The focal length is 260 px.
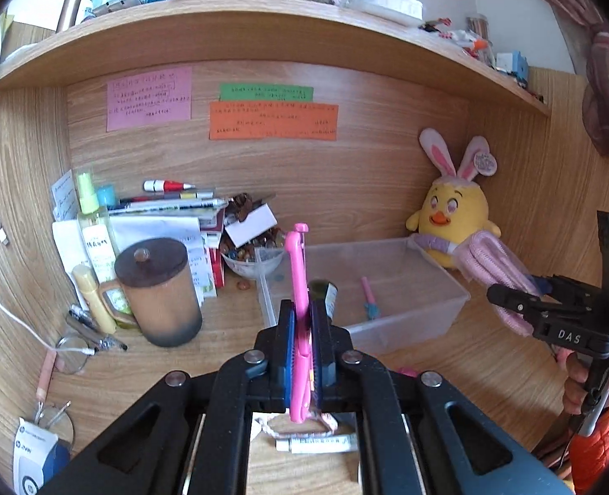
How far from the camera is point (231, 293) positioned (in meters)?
0.38

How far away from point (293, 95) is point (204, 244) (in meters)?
0.26

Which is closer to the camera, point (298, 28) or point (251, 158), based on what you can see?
point (298, 28)

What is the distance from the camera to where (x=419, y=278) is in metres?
0.38

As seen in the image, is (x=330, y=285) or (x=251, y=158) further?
(x=251, y=158)

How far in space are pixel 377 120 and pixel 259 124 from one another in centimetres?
20.8

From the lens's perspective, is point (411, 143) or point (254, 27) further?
point (411, 143)

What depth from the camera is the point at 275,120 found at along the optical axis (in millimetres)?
365

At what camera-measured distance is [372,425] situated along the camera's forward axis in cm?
4.7

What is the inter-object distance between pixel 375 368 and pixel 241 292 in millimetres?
335

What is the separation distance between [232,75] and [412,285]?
1.449ft

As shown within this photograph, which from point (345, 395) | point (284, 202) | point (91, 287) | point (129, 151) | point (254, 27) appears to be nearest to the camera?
point (345, 395)

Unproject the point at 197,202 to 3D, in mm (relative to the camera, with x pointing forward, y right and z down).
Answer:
(301, -135, -57)

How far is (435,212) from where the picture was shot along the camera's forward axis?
43.6 centimetres

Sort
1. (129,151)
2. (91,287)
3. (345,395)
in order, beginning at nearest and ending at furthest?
(345,395), (91,287), (129,151)

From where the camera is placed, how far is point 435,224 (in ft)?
1.42

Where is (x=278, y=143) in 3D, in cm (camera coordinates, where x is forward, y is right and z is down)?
(38.7, -4.3, -16.7)

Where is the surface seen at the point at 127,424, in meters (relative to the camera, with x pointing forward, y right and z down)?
(0.041, -0.044, 0.045)

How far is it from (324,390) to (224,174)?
1.262 feet

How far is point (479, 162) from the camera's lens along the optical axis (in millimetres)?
400

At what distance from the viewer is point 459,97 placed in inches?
16.00

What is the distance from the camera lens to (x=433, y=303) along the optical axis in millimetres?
355

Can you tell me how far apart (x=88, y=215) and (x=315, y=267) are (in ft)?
1.03
